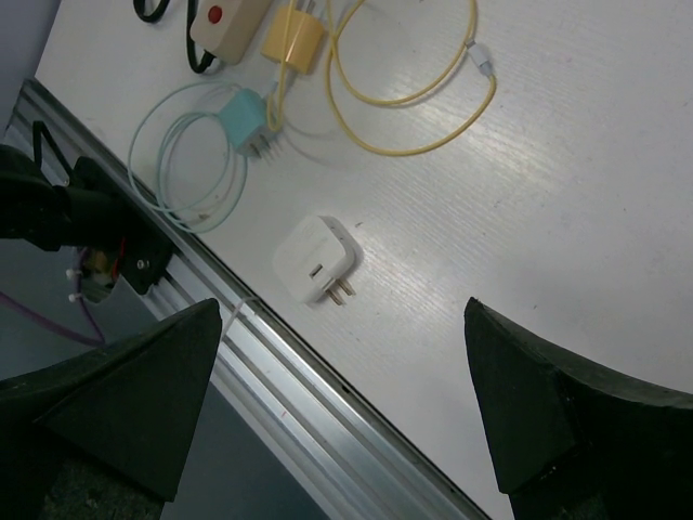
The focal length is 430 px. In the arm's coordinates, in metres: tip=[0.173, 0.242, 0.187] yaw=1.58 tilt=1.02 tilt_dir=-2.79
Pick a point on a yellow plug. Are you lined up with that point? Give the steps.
Yellow plug: at (306, 31)
Going straight down, the gripper lands at: (470, 295)
Offset right in the picture ≈ -0.126 m
Offset up in the picture ≈ 0.218 m
Picture right, in the arm's axes = (cos(yaw), sin(yaw)) = (cos(1.58), sin(1.58)) = (-0.009, 1.000)
Picture up, in the arm's axes = (-sin(yaw), cos(yaw)) = (-1.000, -0.009)
Move = offset right × picture right + offset up × picture up = -0.126 × (-0.009, 1.000) + 0.218 × (-1.000, -0.009) = (-0.217, -0.128) m
Goal = tip + move = (0.173, 0.242) + (-0.217, -0.128) = (-0.044, 0.114) m
Length of the move = √((-0.217)² + (-0.128)²) = 0.252 m
Lined up (within 0.02 m)? 0.252 ≥ 0.02, so no
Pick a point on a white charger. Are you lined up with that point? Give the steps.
White charger: at (311, 262)
Going straight down, the gripper lands at: (470, 295)
Offset right in the picture ≈ -0.126 m
Offset up in the picture ≈ 0.025 m
Picture right, in the arm's axes = (cos(yaw), sin(yaw)) = (cos(1.58), sin(1.58)) = (-0.009, 1.000)
Picture up, in the arm's axes = (-sin(yaw), cos(yaw)) = (-1.000, -0.009)
Move = offset right × picture right + offset up × picture up = -0.126 × (-0.009, 1.000) + 0.025 × (-1.000, -0.009) = (-0.024, -0.126) m
Goal = tip + move = (0.173, 0.242) + (-0.024, -0.126) = (0.149, 0.116) m
Length of the move = √((-0.024)² + (-0.126)²) = 0.128 m
Lined up (within 0.02 m)? 0.128 ≥ 0.02, so no
